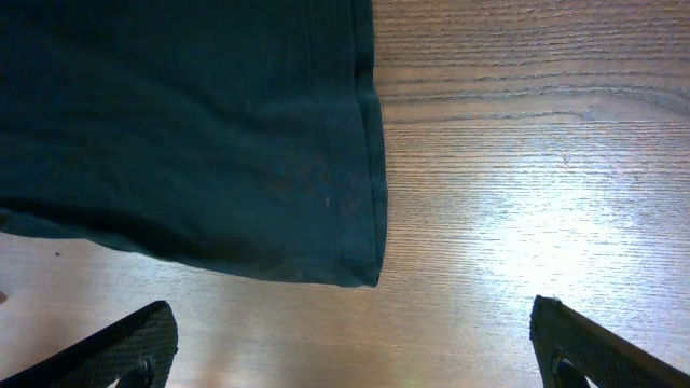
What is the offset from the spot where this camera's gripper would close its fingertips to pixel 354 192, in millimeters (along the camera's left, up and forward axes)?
(-7, 35, 110)

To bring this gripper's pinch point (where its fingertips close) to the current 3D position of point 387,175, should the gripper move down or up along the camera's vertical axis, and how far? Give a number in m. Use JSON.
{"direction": "up", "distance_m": 0.045}

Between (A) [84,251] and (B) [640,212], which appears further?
(A) [84,251]

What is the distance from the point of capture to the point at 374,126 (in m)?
0.184

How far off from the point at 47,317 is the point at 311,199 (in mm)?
302

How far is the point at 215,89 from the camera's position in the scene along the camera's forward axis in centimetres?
18.8

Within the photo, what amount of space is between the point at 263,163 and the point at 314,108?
0.152ft

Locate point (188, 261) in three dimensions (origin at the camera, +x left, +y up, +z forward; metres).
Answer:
(0.111, -0.050, 0.251)

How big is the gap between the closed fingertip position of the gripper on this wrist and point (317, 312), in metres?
0.178

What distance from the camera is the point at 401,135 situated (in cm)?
18.7

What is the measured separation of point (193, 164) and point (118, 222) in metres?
0.085

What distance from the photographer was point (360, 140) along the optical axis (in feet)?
0.619

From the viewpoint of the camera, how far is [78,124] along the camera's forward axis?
213 millimetres

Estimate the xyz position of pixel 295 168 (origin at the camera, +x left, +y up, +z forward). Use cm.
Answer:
(2.7, 1.4, 20.3)

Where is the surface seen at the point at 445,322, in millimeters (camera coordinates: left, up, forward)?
(-74, -93, 248)

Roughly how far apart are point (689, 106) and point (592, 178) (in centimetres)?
4.8

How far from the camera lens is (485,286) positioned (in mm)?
227

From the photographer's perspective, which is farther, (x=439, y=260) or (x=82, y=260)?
(x=82, y=260)

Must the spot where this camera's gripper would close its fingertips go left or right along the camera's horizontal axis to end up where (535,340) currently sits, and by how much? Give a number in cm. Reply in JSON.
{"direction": "right", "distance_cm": 5.2}

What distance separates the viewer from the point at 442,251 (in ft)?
0.719

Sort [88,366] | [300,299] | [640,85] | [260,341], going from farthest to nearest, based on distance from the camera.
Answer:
[260,341]
[300,299]
[640,85]
[88,366]

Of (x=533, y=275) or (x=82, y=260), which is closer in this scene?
(x=533, y=275)

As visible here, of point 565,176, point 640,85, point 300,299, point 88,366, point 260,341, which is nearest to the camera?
point 88,366

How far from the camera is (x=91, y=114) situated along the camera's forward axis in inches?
8.20

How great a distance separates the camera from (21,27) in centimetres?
18.9

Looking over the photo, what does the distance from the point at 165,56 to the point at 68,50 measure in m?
0.058

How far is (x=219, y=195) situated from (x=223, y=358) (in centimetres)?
17.5
